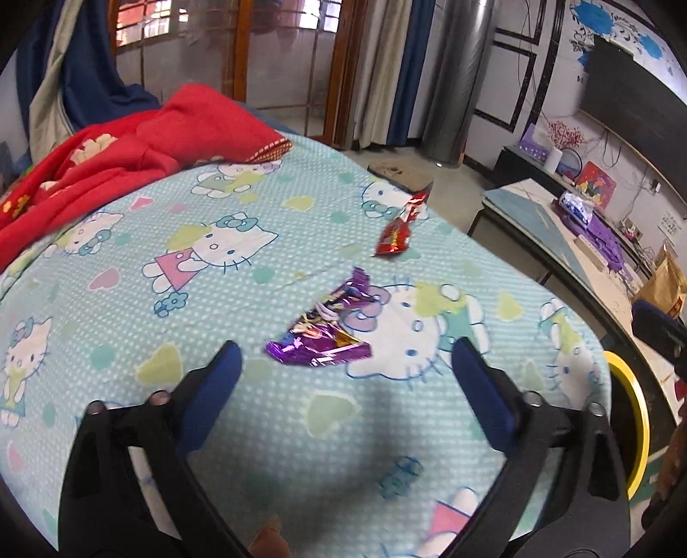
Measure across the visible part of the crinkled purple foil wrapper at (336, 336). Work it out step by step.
True size: about 4.3 cm
Endpoints: (312, 308), (356, 359)
Size in the image = sqrt((356 - 312)^2 + (359 - 308)^2) = 67 px
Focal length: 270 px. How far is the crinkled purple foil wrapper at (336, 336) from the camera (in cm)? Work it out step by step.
Distance from the camera = focal length * true size / size in the image = 270 * 4.3 / 67 = 17.3 cm
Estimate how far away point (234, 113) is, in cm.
28.6
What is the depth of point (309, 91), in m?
1.571
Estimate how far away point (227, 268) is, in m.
0.201
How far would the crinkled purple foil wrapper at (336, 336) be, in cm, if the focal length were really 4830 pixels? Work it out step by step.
Distance from the camera = focal length * true size / size in the image = 4830 * 4.3 / 67 = 310.0 cm
